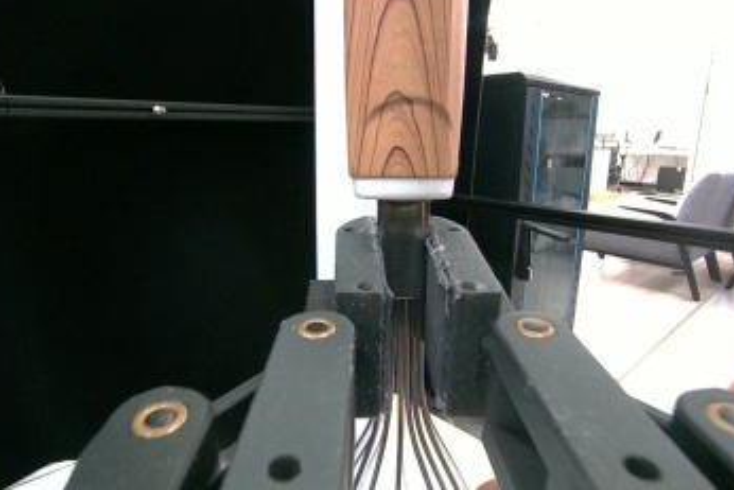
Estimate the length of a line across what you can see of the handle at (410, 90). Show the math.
Physical size ≈ 2.2 cm
Edges: (346, 90), (461, 90)
Apparent size = 461 - 346 = 115 px
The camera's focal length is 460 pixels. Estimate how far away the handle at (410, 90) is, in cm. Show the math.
Distance = focal length * physical size / apparent size = 460 * 2.2 / 115 = 8.8 cm
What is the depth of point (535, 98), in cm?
140.5
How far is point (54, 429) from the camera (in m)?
1.046
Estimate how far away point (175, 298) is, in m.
1.169
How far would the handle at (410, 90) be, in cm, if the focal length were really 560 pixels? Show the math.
Distance = focal length * physical size / apparent size = 560 * 2.2 / 115 = 10.7 cm
